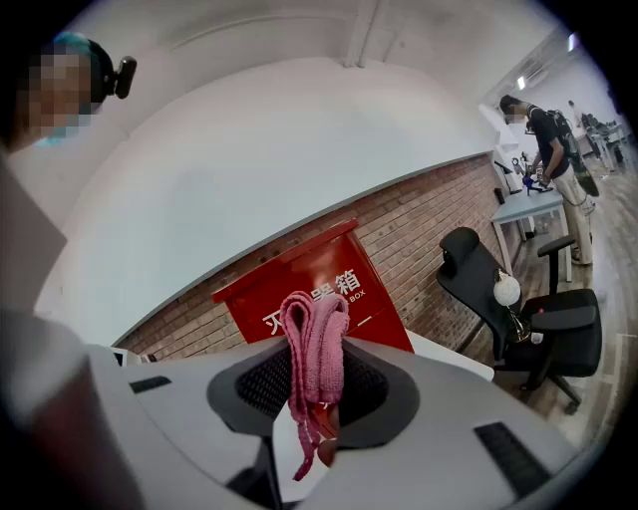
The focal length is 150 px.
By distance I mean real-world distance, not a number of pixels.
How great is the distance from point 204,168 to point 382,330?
101.8 cm

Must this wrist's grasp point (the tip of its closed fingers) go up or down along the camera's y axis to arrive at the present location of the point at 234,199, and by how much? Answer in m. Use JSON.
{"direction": "up", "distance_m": 0.337}

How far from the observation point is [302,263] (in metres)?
0.313

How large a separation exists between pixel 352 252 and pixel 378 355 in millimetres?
270

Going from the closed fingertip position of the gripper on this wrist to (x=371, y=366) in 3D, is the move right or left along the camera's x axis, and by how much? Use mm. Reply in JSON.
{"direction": "right", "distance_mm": 32}

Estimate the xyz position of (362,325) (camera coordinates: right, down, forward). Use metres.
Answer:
(0.104, 0.144, 0.315)

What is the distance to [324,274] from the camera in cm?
31.5

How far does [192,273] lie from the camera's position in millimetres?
568

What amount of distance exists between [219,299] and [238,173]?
0.639 metres

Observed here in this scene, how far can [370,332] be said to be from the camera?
0.315 metres

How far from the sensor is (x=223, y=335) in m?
0.685

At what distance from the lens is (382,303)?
12.74 inches

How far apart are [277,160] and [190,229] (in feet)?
1.752

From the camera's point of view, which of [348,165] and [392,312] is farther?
[348,165]

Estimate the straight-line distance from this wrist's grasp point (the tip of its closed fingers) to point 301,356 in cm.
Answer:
2.7

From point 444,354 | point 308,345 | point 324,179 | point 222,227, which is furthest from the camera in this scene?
point 324,179

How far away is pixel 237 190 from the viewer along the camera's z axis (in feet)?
2.041

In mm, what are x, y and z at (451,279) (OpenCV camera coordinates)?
(676, 91, 604)

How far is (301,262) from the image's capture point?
313 mm

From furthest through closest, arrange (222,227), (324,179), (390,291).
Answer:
(390,291) > (324,179) > (222,227)

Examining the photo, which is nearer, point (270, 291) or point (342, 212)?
point (270, 291)

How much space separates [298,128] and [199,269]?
898 millimetres

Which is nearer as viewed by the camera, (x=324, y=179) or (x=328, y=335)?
(x=328, y=335)

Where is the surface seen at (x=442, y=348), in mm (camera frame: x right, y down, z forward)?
(445, 307, 395)

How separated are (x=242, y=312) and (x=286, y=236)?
0.530 meters

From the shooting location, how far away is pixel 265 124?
26.44 inches

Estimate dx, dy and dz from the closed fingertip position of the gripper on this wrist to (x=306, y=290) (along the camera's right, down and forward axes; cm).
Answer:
(-1.3, 0.8, 20.3)
